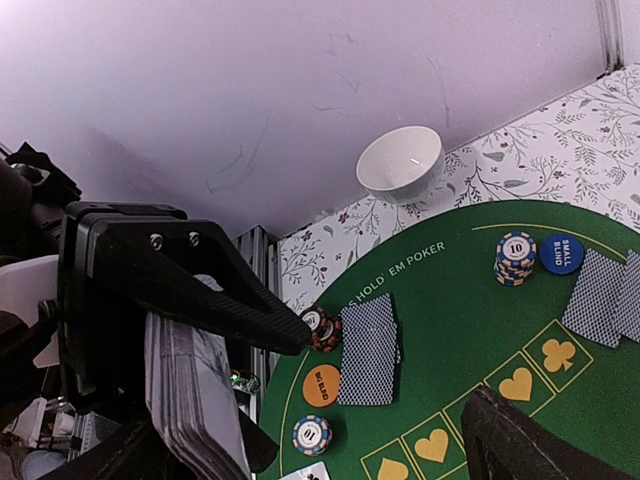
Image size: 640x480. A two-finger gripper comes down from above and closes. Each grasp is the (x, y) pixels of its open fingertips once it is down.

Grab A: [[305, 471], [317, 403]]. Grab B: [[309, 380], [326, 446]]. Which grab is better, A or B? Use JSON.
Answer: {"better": "A", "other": "finger_hits_object"}

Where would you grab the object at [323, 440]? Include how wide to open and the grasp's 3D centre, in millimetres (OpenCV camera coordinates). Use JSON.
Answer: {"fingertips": [[311, 465], [328, 409]], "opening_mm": 62, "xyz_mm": [-2, 201, 302]}

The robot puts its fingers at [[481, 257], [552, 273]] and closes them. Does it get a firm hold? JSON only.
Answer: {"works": true}

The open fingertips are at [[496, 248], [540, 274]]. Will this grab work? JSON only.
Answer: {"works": true}

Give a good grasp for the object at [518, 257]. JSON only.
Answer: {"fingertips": [[485, 267], [546, 258]]}

